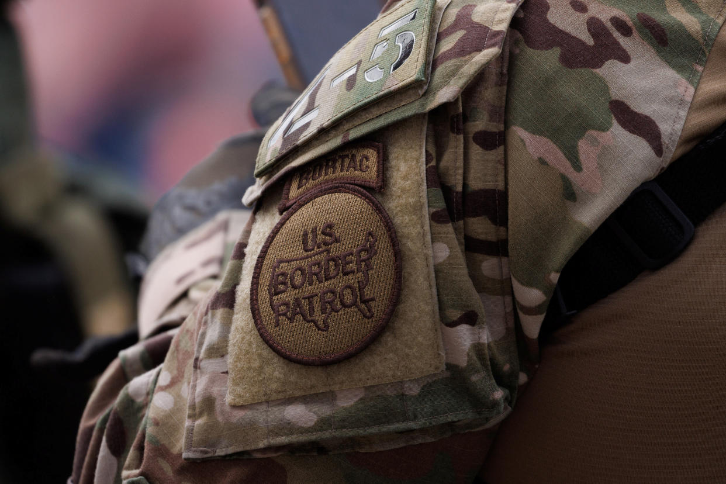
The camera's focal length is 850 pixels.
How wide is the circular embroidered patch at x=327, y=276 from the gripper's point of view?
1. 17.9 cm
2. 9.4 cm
2

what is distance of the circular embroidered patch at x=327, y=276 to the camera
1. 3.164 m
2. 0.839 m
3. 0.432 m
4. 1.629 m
3

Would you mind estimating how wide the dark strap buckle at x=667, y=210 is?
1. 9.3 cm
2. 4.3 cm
2

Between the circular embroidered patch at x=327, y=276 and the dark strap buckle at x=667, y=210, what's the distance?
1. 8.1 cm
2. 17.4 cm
2

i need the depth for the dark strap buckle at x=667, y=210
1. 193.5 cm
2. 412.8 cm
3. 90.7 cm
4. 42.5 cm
4

